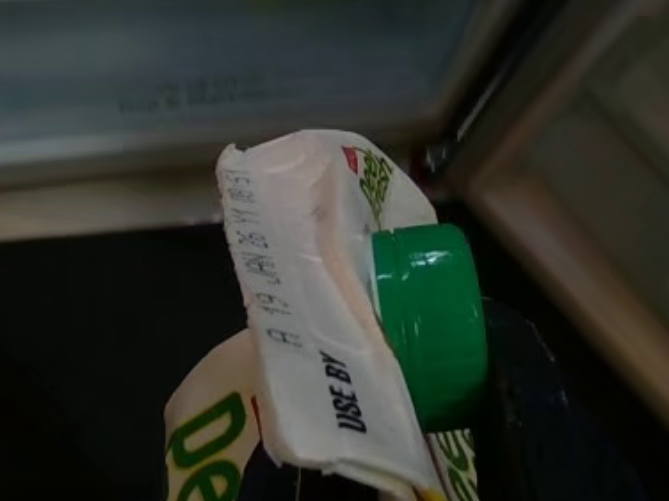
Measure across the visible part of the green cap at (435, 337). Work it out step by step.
Physical size ≈ 2.6 cm
Opposite edges: (419, 225), (448, 429)
Apparent size = √((448 − 419)² + (429 − 225)²) = 206 px
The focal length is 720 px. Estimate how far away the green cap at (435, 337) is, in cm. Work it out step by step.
Depth = focal length × physical size / apparent size = 720 × 2.6 / 206 = 9.1 cm
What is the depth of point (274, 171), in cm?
9.8
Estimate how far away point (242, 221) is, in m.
0.09
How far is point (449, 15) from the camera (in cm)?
58.7
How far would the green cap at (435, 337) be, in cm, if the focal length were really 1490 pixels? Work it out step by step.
Depth = focal length × physical size / apparent size = 1490 × 2.6 / 206 = 18.8 cm
